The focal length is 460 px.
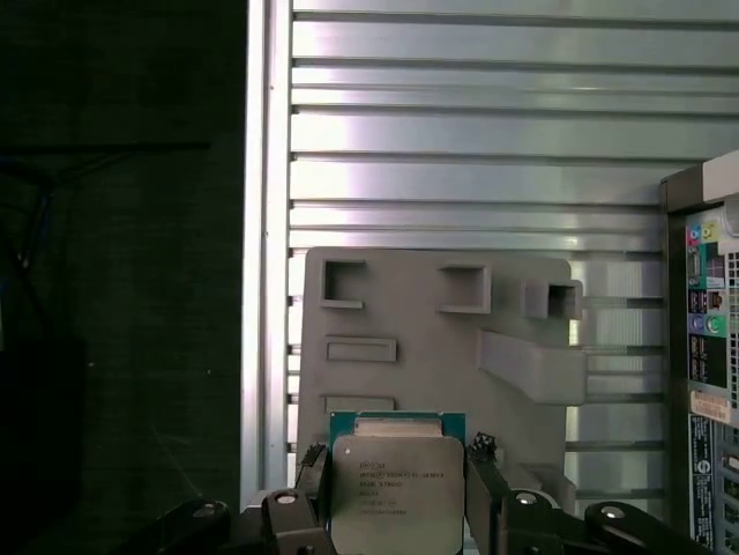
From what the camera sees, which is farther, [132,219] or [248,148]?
[132,219]

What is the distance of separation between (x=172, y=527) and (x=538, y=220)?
0.355m

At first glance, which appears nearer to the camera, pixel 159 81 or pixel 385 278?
pixel 385 278

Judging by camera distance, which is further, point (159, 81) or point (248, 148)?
point (159, 81)

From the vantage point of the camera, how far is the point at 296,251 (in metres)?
0.381

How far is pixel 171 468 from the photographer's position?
117.3 cm

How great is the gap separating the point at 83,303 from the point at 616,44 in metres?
1.279

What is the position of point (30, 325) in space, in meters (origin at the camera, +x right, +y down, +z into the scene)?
(-0.876, 0.108, 1.174)

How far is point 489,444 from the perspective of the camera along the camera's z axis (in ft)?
0.521

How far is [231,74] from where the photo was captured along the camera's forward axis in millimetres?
1219

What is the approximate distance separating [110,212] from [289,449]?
42.43 inches

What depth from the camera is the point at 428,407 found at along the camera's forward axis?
370 millimetres

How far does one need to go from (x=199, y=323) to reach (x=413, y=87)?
3.204ft

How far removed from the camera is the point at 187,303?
3.913 ft

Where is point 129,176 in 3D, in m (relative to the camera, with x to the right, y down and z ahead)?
(-0.630, -0.284, 1.202)

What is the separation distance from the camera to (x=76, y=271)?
1195 mm

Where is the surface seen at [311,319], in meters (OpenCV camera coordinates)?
(-0.046, 0.029, 0.370)

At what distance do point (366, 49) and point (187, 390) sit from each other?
1039 mm

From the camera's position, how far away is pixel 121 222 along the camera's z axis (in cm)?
119.9

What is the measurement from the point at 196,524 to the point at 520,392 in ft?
1.049

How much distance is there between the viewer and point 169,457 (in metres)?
1.174
